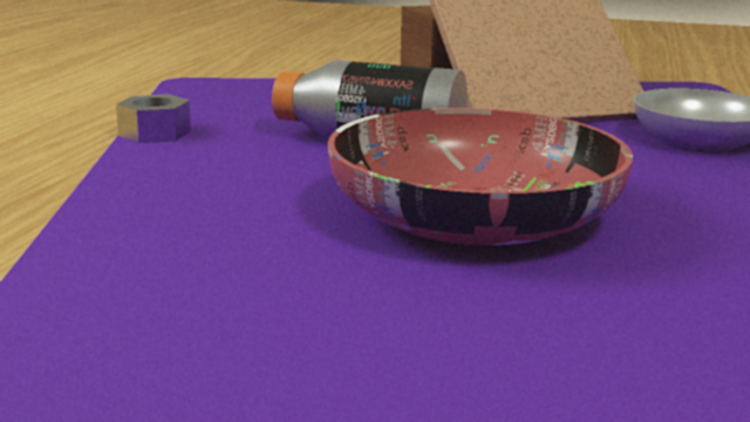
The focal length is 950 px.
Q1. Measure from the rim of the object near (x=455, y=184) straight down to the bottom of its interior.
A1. 3.3 cm

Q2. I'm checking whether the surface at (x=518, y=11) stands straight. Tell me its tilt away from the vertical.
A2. 52 deg

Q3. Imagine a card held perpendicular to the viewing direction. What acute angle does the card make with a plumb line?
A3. 20 deg

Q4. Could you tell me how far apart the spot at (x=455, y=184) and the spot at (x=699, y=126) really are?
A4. 16.0 cm

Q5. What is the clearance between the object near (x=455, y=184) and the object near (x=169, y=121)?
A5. 14.1 cm

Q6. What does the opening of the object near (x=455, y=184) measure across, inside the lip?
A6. 13.7 cm

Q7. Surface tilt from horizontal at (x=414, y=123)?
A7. 82 deg

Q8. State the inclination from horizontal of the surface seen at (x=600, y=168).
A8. 60 deg

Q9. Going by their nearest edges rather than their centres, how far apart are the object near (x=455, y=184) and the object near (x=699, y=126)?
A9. 9.6 cm

